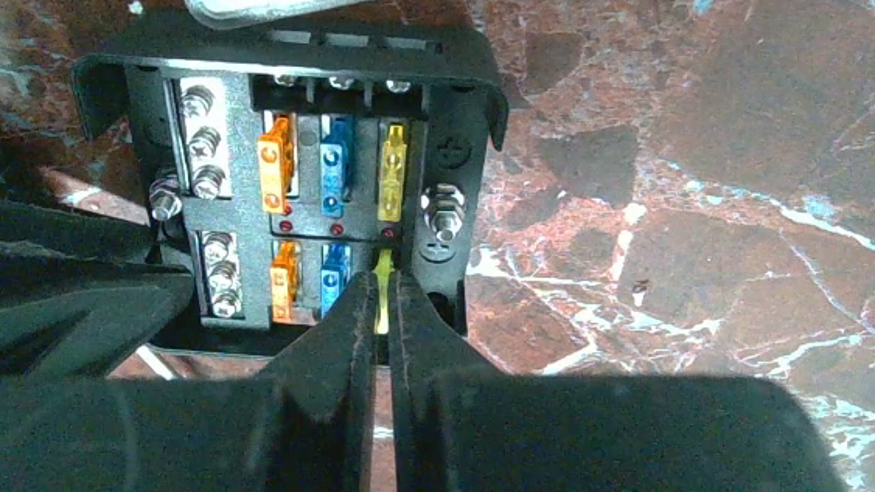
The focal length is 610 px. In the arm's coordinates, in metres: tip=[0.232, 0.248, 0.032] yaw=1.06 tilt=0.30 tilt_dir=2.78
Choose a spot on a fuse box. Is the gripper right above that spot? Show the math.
Fuse box: at (313, 149)
Spot straight below the gripper: (373, 209)
Gap right in the image ≈ -0.011 m
Gap up in the image ≈ 0.033 m
Image right, in the arm's axes = (cos(yaw), sin(yaw)) = (cos(1.06), sin(1.06)) = (0.489, 0.872)
Image up, in the arm's axes = (-sin(yaw), cos(yaw)) = (-0.872, 0.489)
Move = gap right * image right + gap up * image up = -0.011 * (0.489, 0.872) + 0.033 * (-0.872, 0.489) = (-0.034, 0.007) m
New position = tip + move = (0.232, 0.248) + (-0.034, 0.007) = (0.198, 0.255) m
Length of the move = sqrt((-0.034)^2 + 0.007^2) = 0.035 m
Lined up (within 0.02 m)? 0.035 >= 0.02, so no
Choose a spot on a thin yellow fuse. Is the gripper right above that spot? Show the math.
Thin yellow fuse: at (395, 146)
Spot straight below the gripper: (373, 209)
Gap right in the image ≈ 0.008 m
Gap up in the image ≈ 0.035 m
Image right, in the arm's axes = (cos(yaw), sin(yaw)) = (cos(1.06), sin(1.06)) = (0.489, 0.872)
Image up, in the arm's axes = (-sin(yaw), cos(yaw)) = (-0.872, 0.489)
Move = gap right * image right + gap up * image up = 0.008 * (0.489, 0.872) + 0.035 * (-0.872, 0.489) = (-0.027, 0.024) m
New position = tip + move = (0.232, 0.248) + (-0.027, 0.024) = (0.205, 0.272) m
Length of the move = sqrt((-0.027)^2 + 0.024^2) = 0.036 m
Lined up (within 0.02 m)? 0.036 >= 0.02, so no
